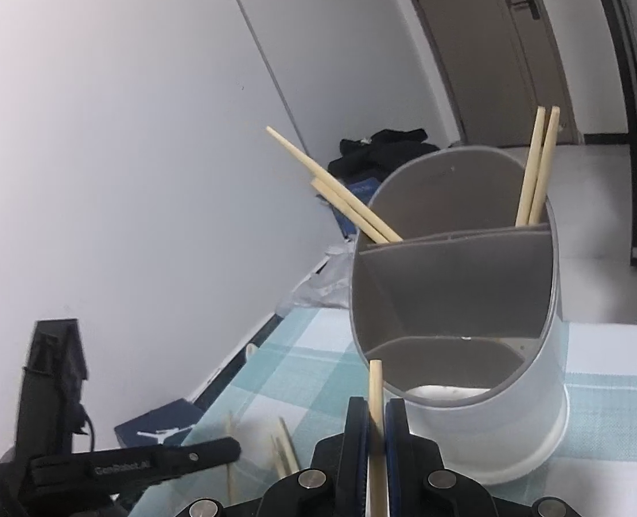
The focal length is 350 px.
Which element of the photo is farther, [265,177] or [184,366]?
[265,177]

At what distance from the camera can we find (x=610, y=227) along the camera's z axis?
0.764 m

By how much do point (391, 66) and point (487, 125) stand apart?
26.86 inches

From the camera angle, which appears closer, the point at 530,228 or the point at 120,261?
the point at 530,228

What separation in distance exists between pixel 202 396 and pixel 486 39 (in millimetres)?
2058

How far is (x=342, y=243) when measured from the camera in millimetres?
1186

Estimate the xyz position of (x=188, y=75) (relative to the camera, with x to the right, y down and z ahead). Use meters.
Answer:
(-0.392, -0.538, 0.868)

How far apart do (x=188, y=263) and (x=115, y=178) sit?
299 millimetres

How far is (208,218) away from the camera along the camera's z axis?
914mm

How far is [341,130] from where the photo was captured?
1.275 meters

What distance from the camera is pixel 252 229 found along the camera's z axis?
3.293 ft

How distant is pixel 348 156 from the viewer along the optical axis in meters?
1.075

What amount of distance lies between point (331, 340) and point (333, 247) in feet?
2.868

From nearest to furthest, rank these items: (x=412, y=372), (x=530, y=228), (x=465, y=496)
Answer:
(x=465, y=496)
(x=530, y=228)
(x=412, y=372)

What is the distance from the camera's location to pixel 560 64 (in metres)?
1.276

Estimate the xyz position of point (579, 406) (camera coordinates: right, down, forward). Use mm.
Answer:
(170, 93, 166)

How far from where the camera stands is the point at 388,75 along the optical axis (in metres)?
1.506
